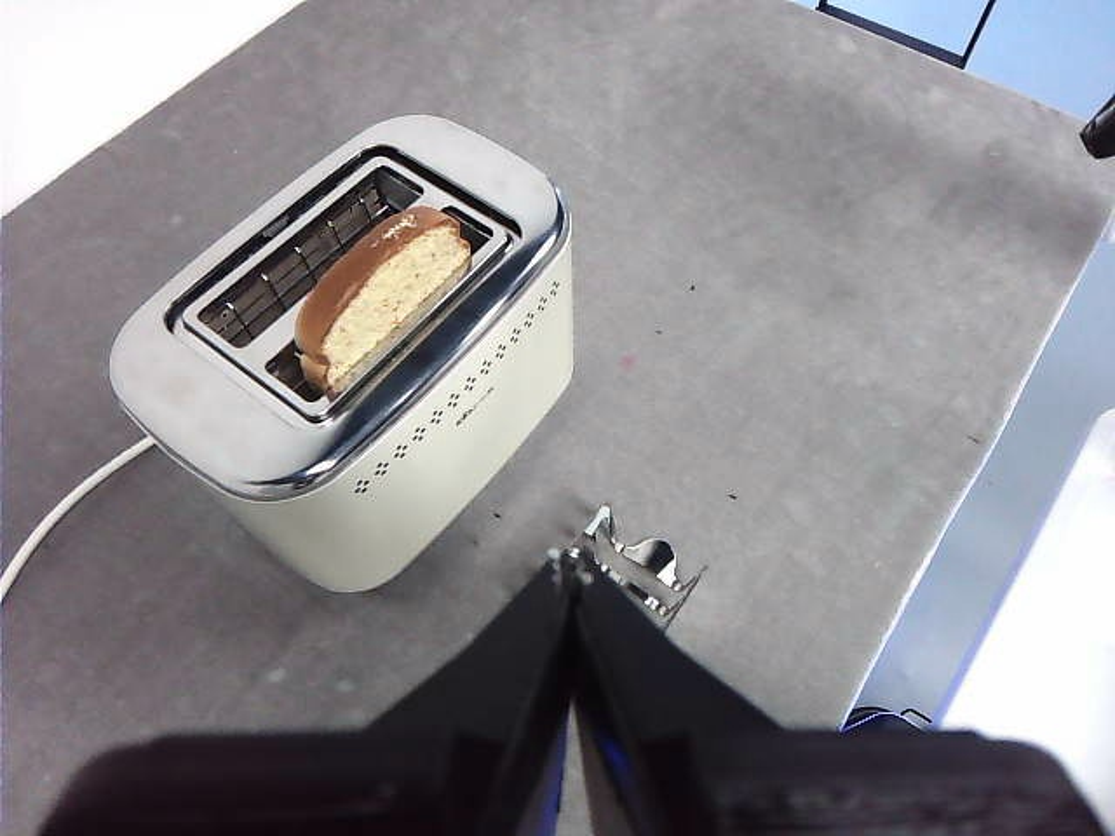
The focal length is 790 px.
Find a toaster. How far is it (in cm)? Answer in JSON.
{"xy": [345, 479], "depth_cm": 39.4}
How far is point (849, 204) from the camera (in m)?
0.692
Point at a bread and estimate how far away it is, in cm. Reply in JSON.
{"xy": [405, 265], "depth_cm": 42.2}
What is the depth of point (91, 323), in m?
0.647
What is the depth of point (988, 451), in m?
0.571
